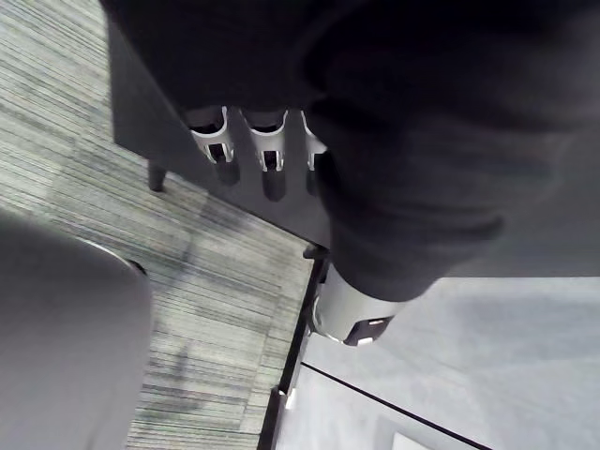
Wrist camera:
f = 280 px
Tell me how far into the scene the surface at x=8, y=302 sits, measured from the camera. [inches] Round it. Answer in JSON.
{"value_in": 3}
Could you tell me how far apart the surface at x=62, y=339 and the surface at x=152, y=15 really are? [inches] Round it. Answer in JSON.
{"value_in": 4}
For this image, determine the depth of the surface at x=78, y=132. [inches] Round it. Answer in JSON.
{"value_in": 19}
